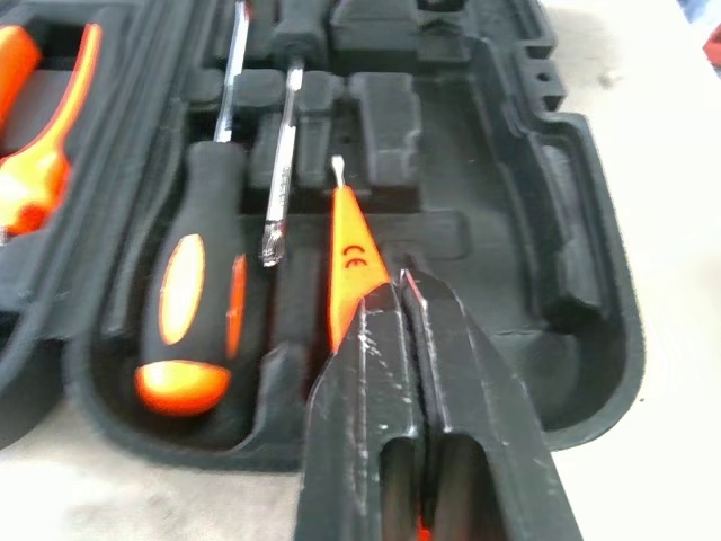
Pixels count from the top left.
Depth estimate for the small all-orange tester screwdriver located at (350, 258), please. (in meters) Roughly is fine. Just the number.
0.11
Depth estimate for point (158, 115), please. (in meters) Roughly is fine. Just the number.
0.13
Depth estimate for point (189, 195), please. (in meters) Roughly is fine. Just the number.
0.12
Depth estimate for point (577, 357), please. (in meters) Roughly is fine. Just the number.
0.12
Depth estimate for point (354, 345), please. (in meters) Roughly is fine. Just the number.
0.07
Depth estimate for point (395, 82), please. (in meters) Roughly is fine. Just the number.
0.15
